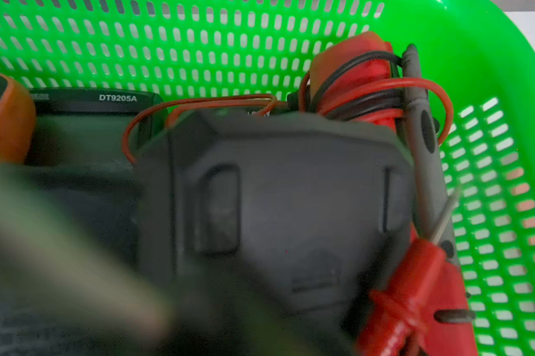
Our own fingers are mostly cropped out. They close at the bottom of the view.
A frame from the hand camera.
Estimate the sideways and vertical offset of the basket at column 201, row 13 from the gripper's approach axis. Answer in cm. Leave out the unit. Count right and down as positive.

-4.5, -9.4

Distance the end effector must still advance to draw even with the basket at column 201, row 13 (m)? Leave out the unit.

0.111

